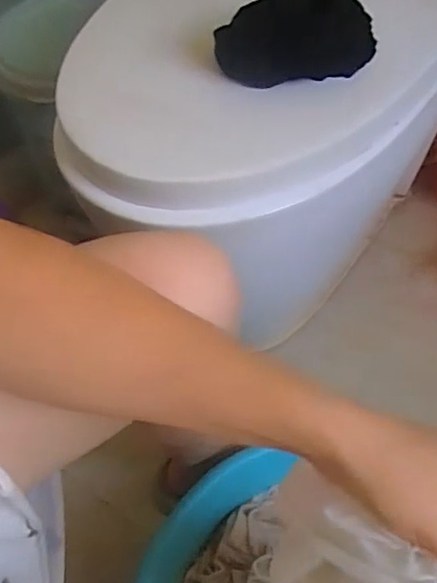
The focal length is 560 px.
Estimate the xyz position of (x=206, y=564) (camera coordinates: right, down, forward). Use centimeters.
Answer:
(-1.1, 30.0, 63.0)

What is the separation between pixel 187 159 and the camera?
491 millimetres

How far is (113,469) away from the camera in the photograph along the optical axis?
78.9 centimetres

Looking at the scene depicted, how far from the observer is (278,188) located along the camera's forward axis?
495 millimetres

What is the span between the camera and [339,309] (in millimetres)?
936

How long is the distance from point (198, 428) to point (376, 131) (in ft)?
1.171

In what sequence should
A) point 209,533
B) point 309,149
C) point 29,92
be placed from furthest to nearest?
point 29,92 > point 209,533 > point 309,149

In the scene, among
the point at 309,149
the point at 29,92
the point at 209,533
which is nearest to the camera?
the point at 309,149

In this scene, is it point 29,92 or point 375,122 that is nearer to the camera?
point 375,122

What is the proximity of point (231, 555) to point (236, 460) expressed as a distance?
0.107 metres

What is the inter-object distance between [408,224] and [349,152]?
54.4 centimetres

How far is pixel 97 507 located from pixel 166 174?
0.509 m

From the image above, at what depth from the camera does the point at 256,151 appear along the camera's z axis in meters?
0.496

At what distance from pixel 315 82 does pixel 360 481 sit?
1.323ft

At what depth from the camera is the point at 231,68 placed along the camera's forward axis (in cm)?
55.8

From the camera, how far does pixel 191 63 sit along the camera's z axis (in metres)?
0.573

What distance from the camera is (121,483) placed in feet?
2.561

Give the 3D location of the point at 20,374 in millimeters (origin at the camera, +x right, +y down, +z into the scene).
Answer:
(-101, 42, 296)

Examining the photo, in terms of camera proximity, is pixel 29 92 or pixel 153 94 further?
pixel 29 92

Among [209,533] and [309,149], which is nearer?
[309,149]

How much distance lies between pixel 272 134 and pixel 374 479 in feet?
1.096

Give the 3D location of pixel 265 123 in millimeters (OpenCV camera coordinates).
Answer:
(45, -155, 515)

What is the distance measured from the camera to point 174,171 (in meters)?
0.486
